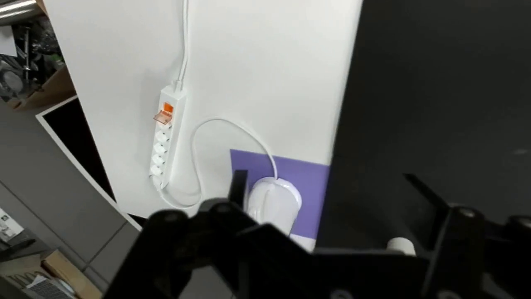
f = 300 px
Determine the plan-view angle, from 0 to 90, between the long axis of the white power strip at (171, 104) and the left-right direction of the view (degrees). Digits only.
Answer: 72
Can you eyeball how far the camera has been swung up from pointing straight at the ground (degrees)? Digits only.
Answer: 38
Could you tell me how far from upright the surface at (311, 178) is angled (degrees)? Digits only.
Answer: 89
